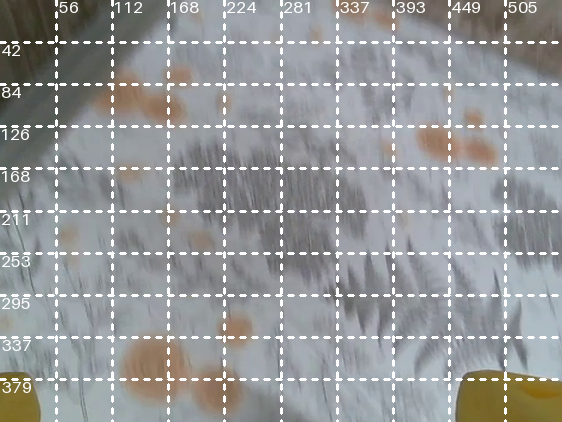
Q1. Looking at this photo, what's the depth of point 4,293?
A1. Roughly 277 mm.

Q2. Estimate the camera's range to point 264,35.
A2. Roughly 444 mm.

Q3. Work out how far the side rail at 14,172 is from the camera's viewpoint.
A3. Roughly 319 mm.

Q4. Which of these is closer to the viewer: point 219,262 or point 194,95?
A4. Point 219,262.

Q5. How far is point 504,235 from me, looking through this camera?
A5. Roughly 388 mm.

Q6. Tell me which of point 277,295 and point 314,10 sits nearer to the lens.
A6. Point 277,295.

